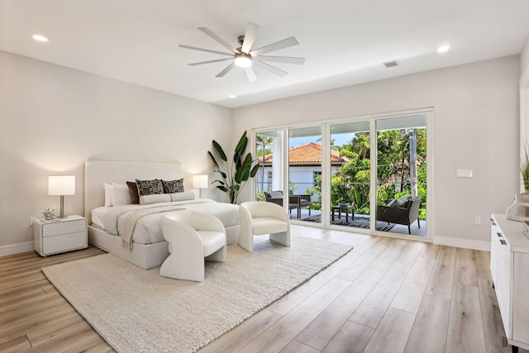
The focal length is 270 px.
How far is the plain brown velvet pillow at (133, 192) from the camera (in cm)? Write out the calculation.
Edge pixels: (130, 181), (136, 204)
Real size ≈ 38.5 cm
Size in pixels = √((136 − 130)² + (204 − 181)²) = 24 px
Depth = focal length × real size ÷ size in pixels = 270 × 38.5 ÷ 24 = 433.1 cm
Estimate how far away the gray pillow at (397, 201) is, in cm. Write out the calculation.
Edge pixels: (387, 205), (410, 197)
Real size ≈ 41.7 cm
Size in pixels = √((410 − 387)² + (205 − 197)²) = 24 px
Depth = focal length × real size ÷ size in pixels = 270 × 41.7 ÷ 24 = 469.1 cm
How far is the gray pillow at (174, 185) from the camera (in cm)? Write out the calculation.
Edge pixels: (162, 187), (183, 185)
Real size ≈ 38.1 cm
Size in pixels = √((183 − 162)² + (187 − 185)²) = 21 px
Depth = focal length × real size ÷ size in pixels = 270 × 38.1 ÷ 21 = 489.9 cm
